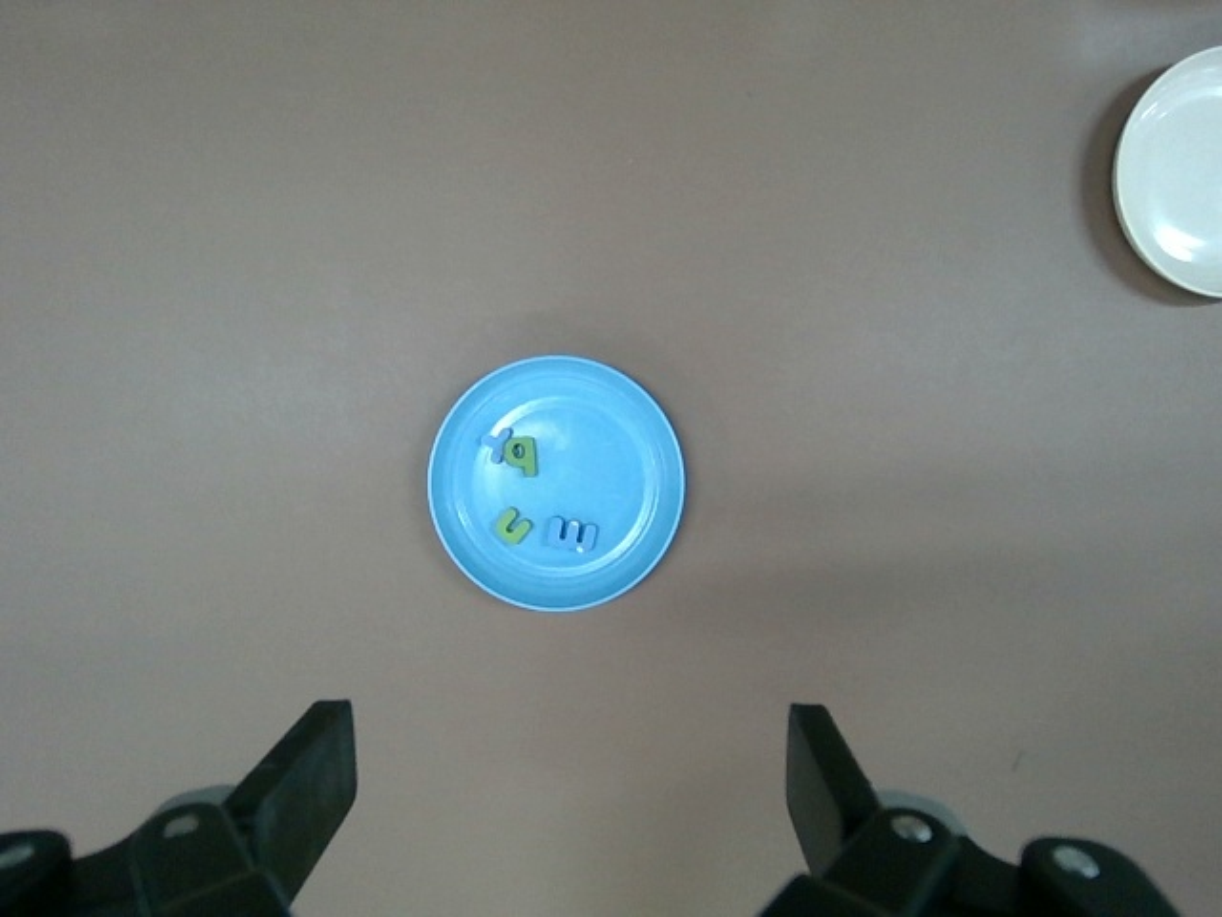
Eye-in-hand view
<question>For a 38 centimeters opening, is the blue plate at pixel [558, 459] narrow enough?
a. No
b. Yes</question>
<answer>b.</answer>
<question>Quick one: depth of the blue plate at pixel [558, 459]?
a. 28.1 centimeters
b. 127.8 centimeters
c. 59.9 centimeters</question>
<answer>c.</answer>
